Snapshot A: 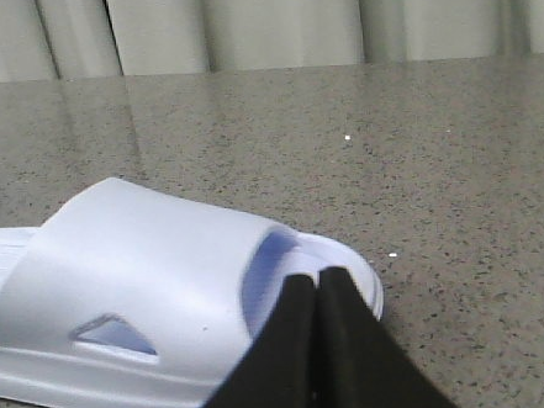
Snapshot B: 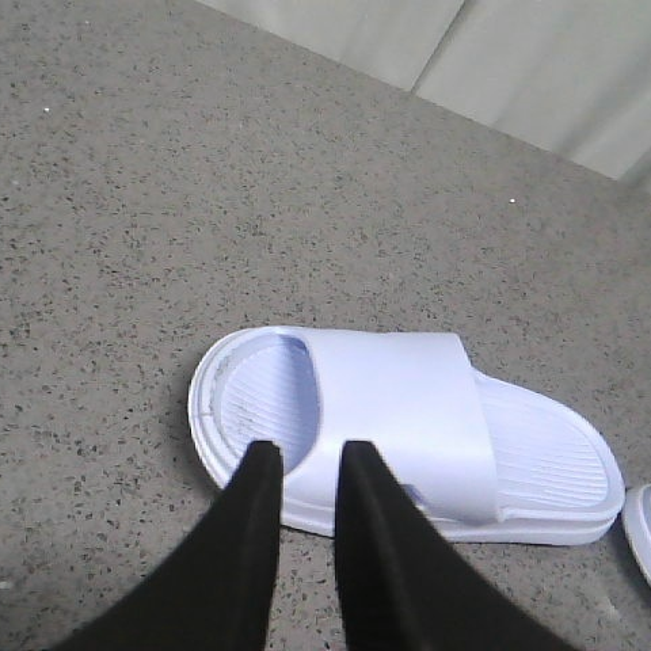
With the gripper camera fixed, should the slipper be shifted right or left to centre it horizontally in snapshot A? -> right
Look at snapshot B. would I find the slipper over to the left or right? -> right
